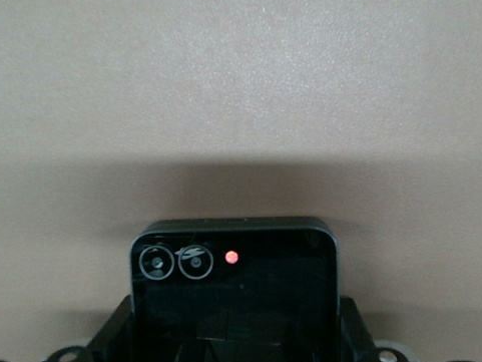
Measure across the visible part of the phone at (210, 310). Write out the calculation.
True size ≈ 7.1 cm
Edges: (133, 312), (338, 307)
Size in the image = √((338 - 133)² + (312 - 307)²) = 205 px
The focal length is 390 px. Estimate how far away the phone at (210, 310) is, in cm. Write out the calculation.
Distance = focal length · true size / size in the image = 390 · 7.1 / 205 = 13.5 cm
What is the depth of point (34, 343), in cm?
14.9
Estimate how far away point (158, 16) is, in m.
0.134
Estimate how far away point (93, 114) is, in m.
0.138
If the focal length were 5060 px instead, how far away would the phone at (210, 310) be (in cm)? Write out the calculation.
Distance = focal length · true size / size in the image = 5060 · 7.1 / 205 = 175.2 cm
